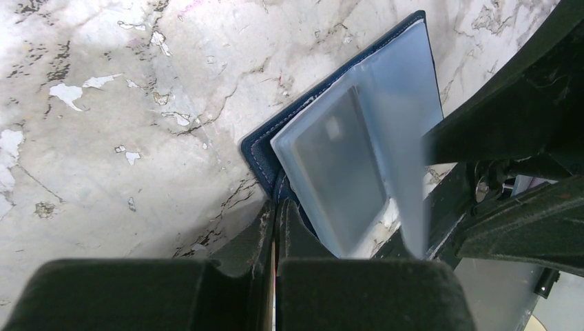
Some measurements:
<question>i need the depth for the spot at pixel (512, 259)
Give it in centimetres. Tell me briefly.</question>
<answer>Looks like 11.9 cm.</answer>
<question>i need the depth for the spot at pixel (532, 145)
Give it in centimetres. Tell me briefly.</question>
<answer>Looks like 15.6 cm.</answer>
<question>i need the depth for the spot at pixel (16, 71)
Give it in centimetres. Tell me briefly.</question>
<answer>Looks like 8.6 cm.</answer>
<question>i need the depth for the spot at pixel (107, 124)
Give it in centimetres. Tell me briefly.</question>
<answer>Looks like 10.3 cm.</answer>
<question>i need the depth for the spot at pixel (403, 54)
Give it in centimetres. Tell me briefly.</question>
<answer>Looks like 19.3 cm.</answer>
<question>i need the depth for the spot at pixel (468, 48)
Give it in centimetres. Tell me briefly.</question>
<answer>Looks like 25.6 cm.</answer>
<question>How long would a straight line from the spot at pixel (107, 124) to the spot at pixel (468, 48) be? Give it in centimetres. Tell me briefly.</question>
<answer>~27.9 cm</answer>
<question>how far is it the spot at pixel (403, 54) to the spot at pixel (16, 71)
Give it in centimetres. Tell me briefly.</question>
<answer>About 19.1 cm apart.</answer>
